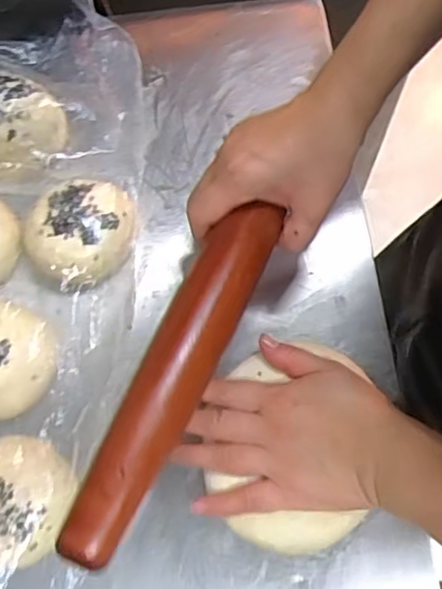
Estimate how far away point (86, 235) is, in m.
0.427
